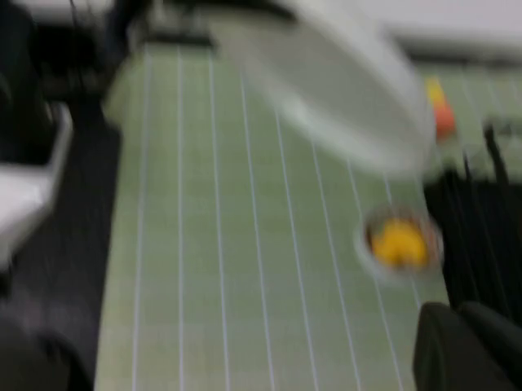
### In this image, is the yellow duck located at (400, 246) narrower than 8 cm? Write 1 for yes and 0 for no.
1

